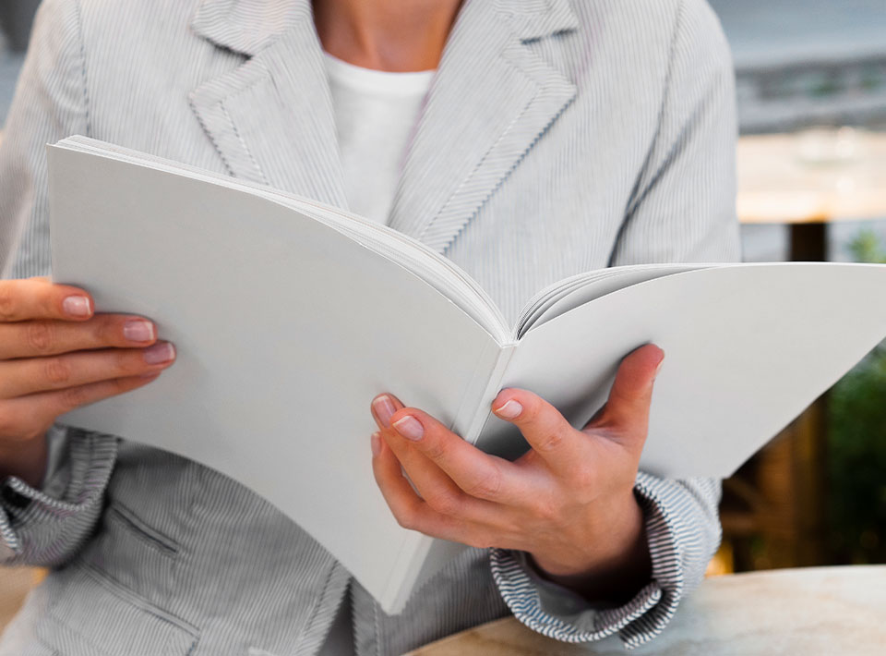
**Quick one: the book spine @ <470, 431> nearer the lens than point <409, 72>?
(a) No
(b) Yes**
b

**Estimate the distance between the camera and point <218, 425>.
(a) 19.6 centimetres
(b) 41.8 centimetres
(c) 9.2 centimetres
(d) 89.0 centimetres**
d

**depth of point <283, 12>
(a) 102.4 centimetres
(b) 60.4 centimetres**
a

**Depth of point <584, 460> from the viewer?
(a) 78.4 centimetres
(b) 134.6 centimetres
(c) 45.7 centimetres
(d) 26.6 centimetres**
a

**Please give distance of the book spine @ <470, 431> from point <584, 460>.
(a) 2.3 centimetres
(b) 7.0 centimetres
(c) 4.0 centimetres**
b

**Point <283, 12> to point <409, 72>, how far?
(a) 10.4 centimetres
(b) 18.1 centimetres**
a

